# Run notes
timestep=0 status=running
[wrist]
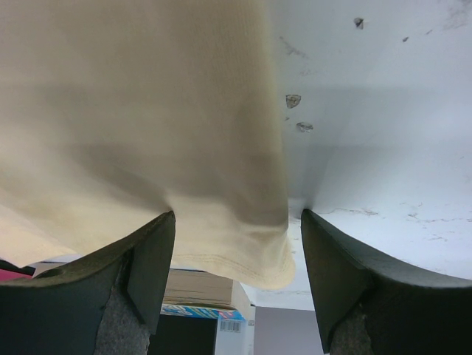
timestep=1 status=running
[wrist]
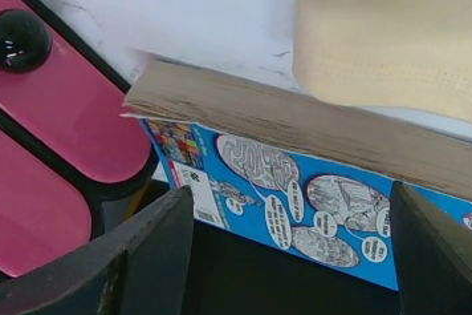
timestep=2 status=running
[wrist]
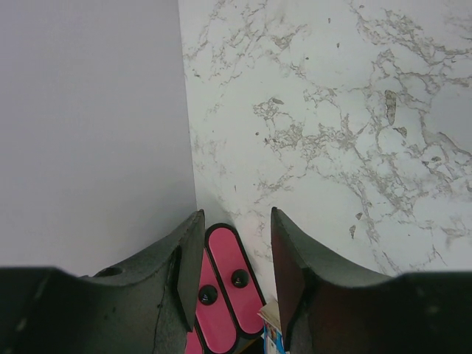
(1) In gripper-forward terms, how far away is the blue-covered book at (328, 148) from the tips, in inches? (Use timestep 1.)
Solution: 2.4 inches
